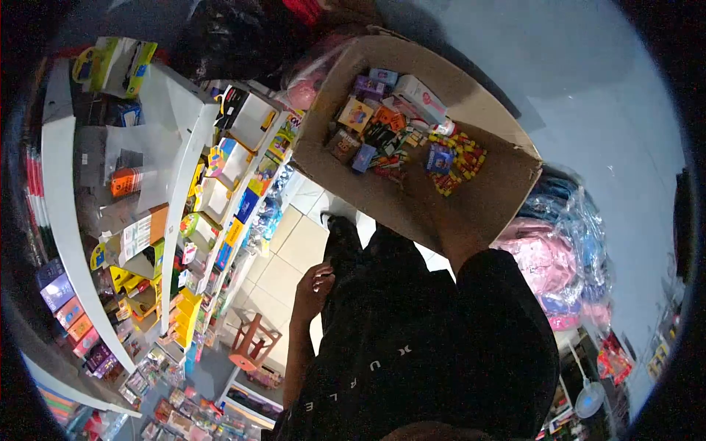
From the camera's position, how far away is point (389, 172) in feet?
2.302

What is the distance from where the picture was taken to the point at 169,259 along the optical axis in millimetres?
431

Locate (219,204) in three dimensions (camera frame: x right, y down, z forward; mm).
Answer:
(-417, -65, 666)

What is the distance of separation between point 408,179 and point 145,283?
89.4 cm

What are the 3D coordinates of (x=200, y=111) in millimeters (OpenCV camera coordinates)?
(-220, -170, 258)

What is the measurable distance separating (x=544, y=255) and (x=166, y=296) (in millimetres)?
1163

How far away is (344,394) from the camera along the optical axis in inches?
18.16

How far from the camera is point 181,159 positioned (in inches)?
11.54

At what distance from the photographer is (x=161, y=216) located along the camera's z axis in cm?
33.0

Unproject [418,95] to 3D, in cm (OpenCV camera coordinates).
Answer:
(18.7, -33.3, 49.5)

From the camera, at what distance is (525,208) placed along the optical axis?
1.800 ft

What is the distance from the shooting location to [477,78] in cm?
39.9

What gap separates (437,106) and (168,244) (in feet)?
2.499

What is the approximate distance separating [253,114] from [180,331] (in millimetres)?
1368

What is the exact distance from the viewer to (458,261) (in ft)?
1.330

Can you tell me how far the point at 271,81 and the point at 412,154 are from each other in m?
0.594

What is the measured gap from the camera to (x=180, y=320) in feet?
3.278

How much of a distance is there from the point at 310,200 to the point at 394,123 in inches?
33.47
